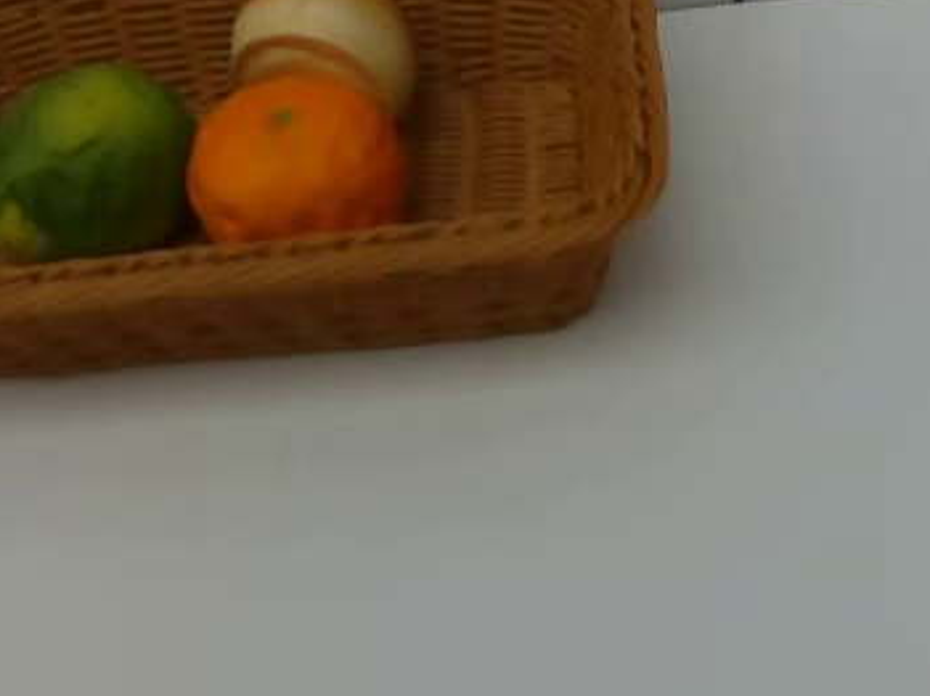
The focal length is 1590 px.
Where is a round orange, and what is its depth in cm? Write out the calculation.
Pixel: (295, 157)
Endpoints: (189, 166), (399, 143)
Apparent size = √((399 - 189)² + (166 - 143)²) = 211 px
Actual size ≈ 7.2 cm
Depth = focal length · actual size / apparent size = 1590 · 7.2 / 211 = 54.3 cm
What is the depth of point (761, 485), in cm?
49.2
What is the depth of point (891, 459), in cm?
49.4
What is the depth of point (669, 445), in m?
0.508
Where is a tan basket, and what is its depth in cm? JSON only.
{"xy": [536, 130], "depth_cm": 62.3}
